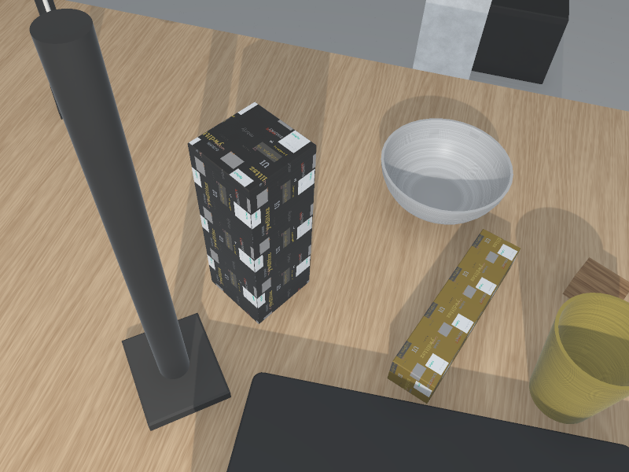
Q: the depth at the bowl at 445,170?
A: 0.741 meters
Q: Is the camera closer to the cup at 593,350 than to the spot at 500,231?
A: Yep
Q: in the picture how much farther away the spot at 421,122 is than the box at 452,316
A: 0.138 meters
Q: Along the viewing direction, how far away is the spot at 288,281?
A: 0.600 meters
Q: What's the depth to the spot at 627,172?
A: 0.759 meters
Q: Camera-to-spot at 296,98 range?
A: 0.822 meters
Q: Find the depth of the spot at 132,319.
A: 0.607 meters
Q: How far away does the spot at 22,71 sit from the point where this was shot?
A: 0.836 meters
